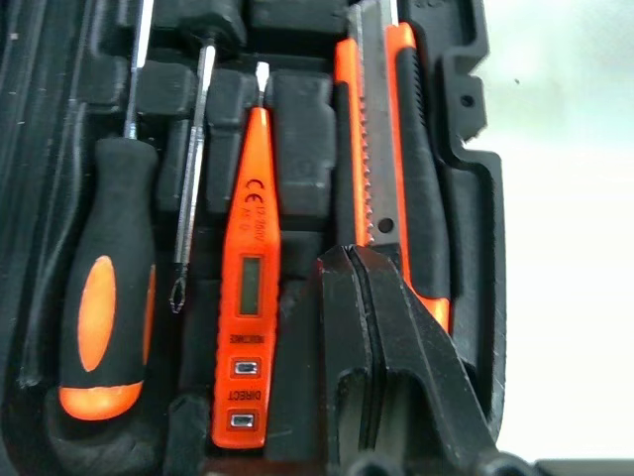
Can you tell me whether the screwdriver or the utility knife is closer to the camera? screwdriver
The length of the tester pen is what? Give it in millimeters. 127
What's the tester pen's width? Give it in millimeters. 17
